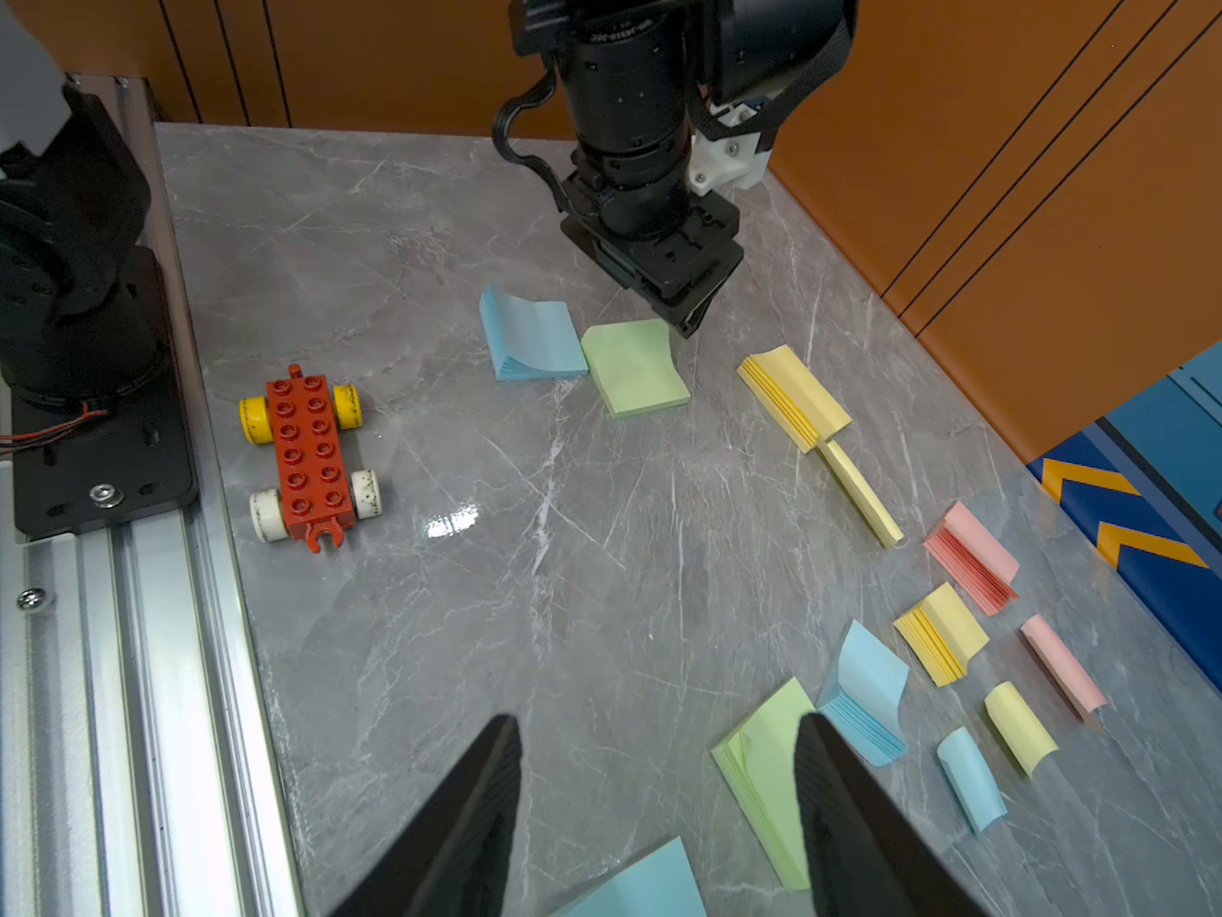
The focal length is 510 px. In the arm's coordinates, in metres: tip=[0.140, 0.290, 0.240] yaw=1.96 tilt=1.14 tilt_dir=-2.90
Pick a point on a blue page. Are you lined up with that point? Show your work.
Blue page: pixel (641, 880)
Where the gripper would land if it went straight down: (525, 824)
Error right in the picture ≈ 0.061 m
Error up in the picture ≈ -0.021 m
Picture right, in the arm's axes = (cos(yaw), sin(yaw)) = (cos(1.96), sin(1.96)) = (-0.379, 0.925)
Picture up, in the arm's axes = (-sin(yaw), cos(yaw)) = (-0.925, -0.379)
Move = error right * picture right + error up * picture up = 0.061 * (-0.379, 0.925) + (-0.021) * (-0.925, -0.379) = (-0.004, 0.064) m
Target = tip + move = (0.140, 0.290) + (-0.004, 0.064) = (0.136, 0.354) m
Distance to move = sqrt((-0.004)^2 + 0.064^2) = 0.064 m
Lined up (within 0.02 m)? 0.064 >= 0.02, so no
